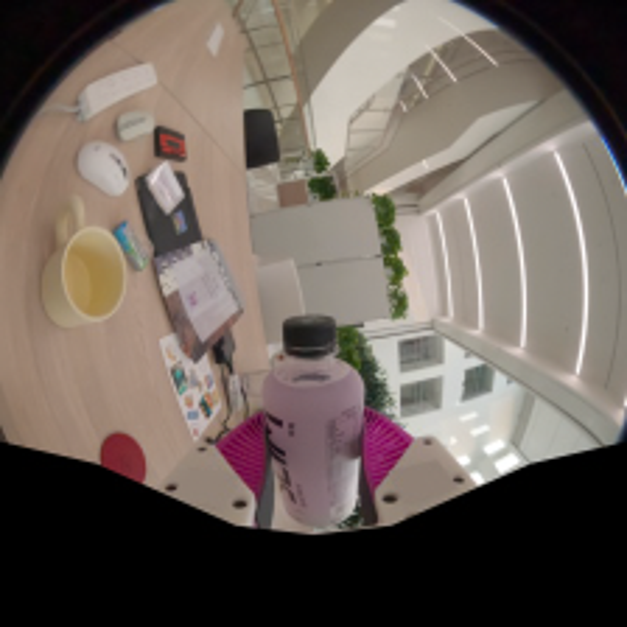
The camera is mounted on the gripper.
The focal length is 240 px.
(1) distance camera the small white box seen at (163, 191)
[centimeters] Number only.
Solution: 33.6
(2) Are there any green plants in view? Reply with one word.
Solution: Yes
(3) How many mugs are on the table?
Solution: There is one mug on the table.
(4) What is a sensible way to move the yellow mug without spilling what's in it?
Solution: Hold it by the handle, keep it upright and move it slowly.
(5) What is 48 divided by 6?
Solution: 48 divided by 6 is 8.
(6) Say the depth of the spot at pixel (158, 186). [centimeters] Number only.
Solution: 32.0
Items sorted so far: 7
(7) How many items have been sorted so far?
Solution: 7 items
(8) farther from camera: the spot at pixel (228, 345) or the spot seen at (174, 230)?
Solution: spot at pixel (228, 345)
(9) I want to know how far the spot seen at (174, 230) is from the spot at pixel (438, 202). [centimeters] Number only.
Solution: 736.4
